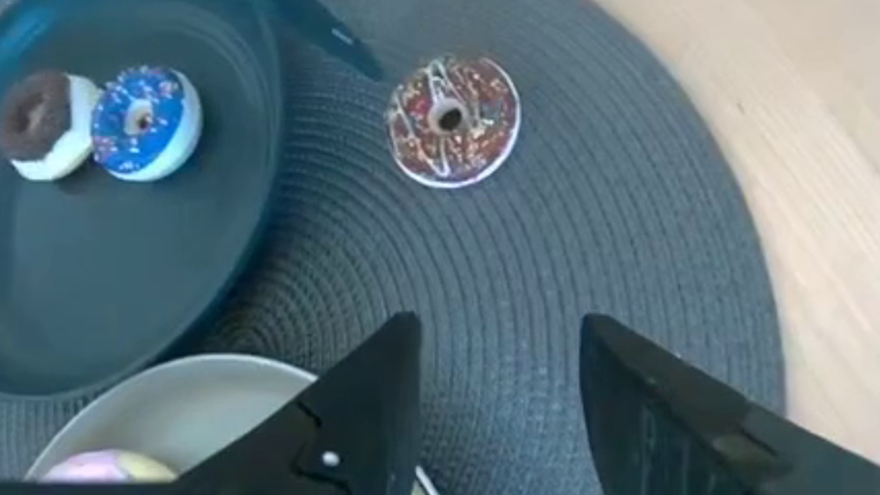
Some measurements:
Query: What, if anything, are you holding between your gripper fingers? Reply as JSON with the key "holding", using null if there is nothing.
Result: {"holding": null}
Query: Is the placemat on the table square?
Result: No, the placemat is round.
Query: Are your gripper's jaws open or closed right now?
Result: The gripper's jaws are open, with a clear gap between them.
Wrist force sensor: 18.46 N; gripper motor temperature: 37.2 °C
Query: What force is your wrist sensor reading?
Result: 18.46 N
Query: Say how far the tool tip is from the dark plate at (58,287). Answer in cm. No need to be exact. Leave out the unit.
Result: 25
